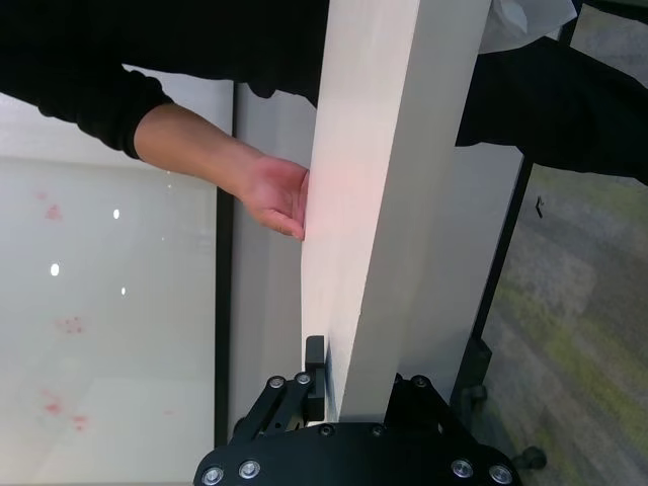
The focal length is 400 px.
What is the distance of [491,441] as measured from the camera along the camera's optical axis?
1.481 meters

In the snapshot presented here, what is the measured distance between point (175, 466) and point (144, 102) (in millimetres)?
1671

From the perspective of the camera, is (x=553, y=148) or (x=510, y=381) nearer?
(x=553, y=148)

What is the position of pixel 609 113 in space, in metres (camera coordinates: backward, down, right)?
(-0.588, -0.199, 0.433)

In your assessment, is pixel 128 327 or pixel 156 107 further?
pixel 128 327

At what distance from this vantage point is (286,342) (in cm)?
153.0

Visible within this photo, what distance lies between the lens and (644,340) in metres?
0.911

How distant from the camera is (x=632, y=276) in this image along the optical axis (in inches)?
37.43

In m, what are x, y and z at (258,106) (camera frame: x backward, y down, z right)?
(-1.200, -0.425, -0.184)

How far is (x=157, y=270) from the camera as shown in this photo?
1.356 metres

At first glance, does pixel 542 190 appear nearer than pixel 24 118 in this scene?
No

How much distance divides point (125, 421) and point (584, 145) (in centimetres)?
176.1

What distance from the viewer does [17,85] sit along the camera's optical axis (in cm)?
52.2

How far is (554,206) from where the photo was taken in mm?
1230

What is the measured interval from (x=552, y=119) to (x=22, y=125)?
1342mm

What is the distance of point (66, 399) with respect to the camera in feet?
4.955

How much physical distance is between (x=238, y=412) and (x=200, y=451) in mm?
257

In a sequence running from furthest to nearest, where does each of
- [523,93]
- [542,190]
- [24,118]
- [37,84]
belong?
1. [542,190]
2. [24,118]
3. [523,93]
4. [37,84]

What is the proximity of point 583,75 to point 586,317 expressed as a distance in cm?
74.4

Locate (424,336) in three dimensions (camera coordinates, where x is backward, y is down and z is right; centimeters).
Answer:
(-160.6, 36.2, 42.7)

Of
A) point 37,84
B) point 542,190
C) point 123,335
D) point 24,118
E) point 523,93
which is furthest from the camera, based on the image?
point 123,335

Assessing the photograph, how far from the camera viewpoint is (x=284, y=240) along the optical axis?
1.372 meters

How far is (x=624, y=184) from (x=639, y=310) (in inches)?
12.29
